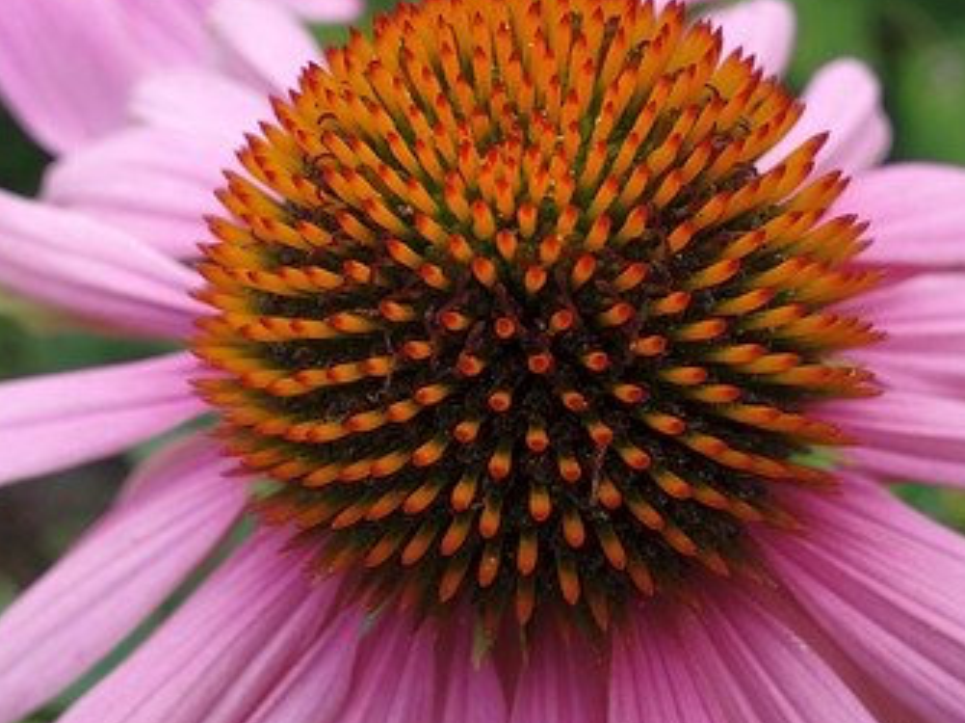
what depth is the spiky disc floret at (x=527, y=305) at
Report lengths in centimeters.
13.6 centimeters.

